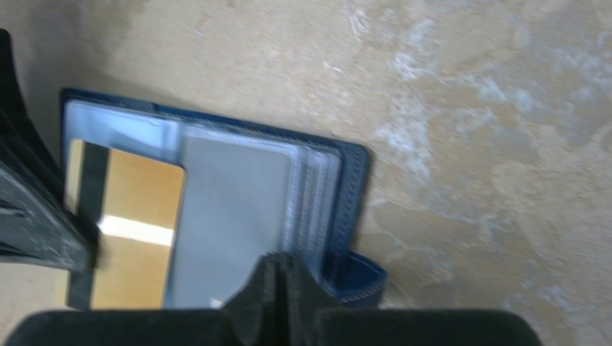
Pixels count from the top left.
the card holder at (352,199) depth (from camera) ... 6.0 inches.
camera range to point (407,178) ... 5.8 inches.
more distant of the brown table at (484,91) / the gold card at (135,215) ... The gold card.
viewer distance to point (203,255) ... 6.6 inches.
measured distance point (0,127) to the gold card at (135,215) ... 2.9 inches.
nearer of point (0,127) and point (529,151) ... Point (529,151).
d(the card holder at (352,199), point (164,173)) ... 3.2 inches.
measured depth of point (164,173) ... 6.5 inches.
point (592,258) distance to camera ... 5.0 inches.
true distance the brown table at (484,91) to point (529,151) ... 1.0 inches.
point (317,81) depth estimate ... 6.1 inches.
